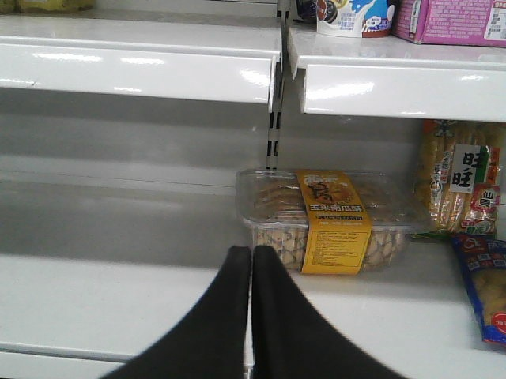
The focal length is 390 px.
Judging by the image, how wide do you think the yellow label near (340, 221) is (cm)?
=> 7.2 cm
